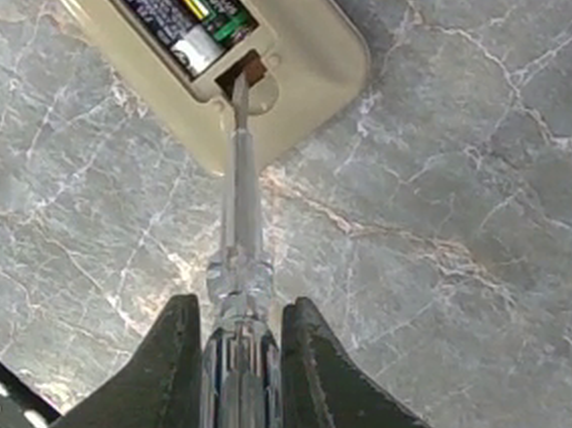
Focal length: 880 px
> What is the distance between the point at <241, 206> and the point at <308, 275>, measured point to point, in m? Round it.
~0.08 m
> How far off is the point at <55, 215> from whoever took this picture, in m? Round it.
~0.24 m
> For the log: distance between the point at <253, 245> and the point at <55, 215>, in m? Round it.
~0.10 m
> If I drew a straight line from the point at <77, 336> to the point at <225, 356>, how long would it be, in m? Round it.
~0.14 m
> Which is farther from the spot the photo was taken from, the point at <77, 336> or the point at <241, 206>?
the point at <77, 336>
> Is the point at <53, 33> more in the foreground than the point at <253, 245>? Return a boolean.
false
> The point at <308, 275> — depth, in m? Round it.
~0.24 m
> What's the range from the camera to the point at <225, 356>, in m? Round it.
~0.13 m
